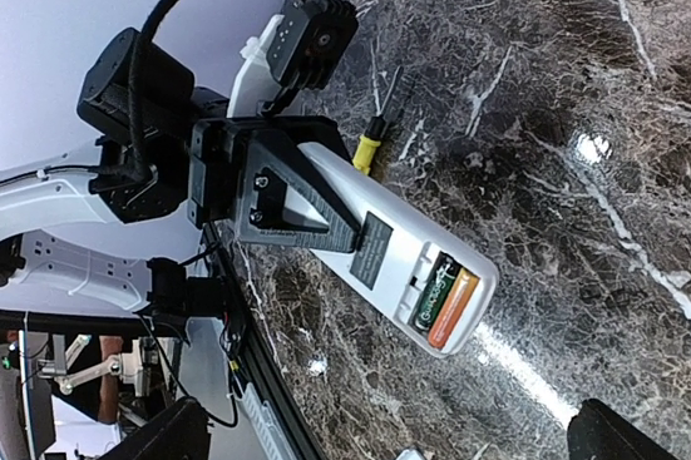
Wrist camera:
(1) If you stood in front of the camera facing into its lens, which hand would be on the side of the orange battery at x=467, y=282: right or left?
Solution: Left
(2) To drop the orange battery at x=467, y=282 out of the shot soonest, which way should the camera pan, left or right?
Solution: Left
